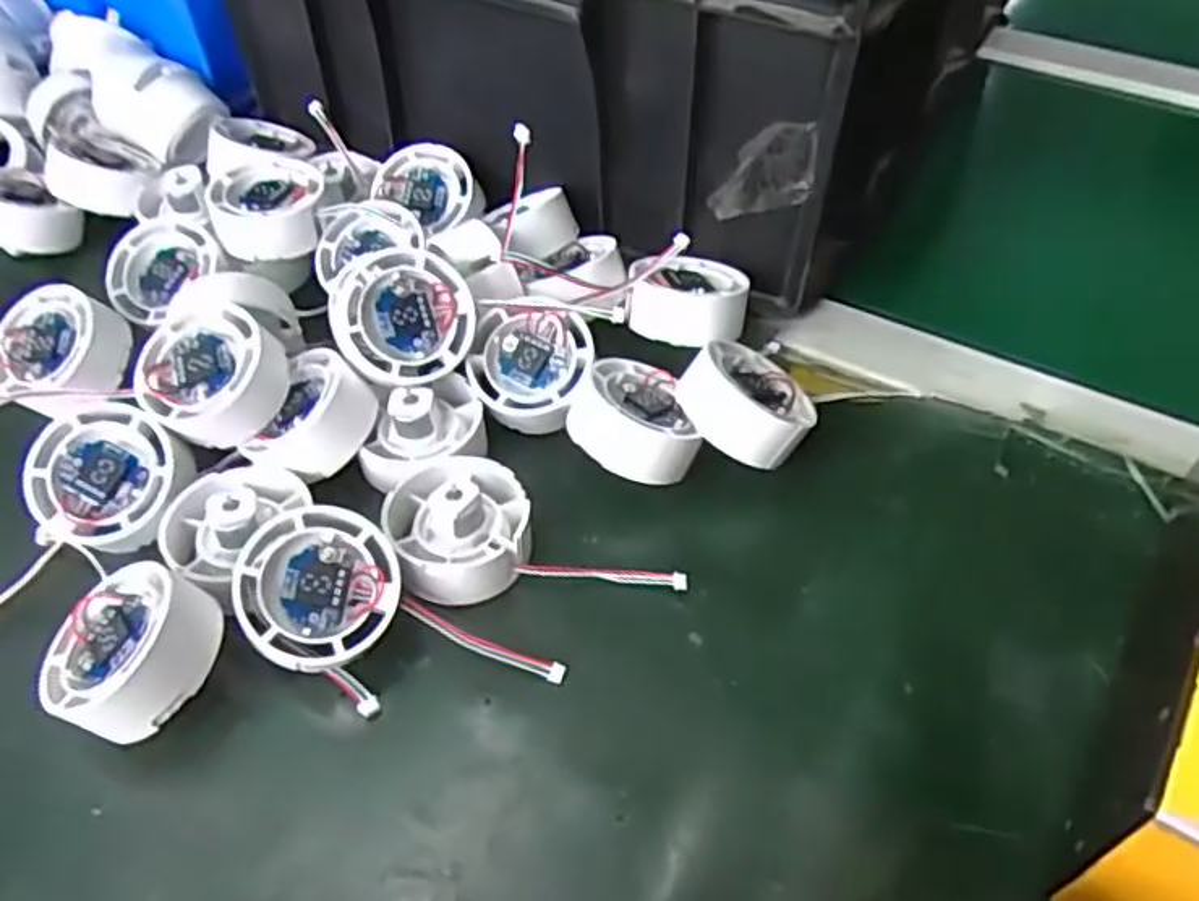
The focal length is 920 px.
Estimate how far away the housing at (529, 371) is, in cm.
39.4
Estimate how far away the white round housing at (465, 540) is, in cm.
35.7
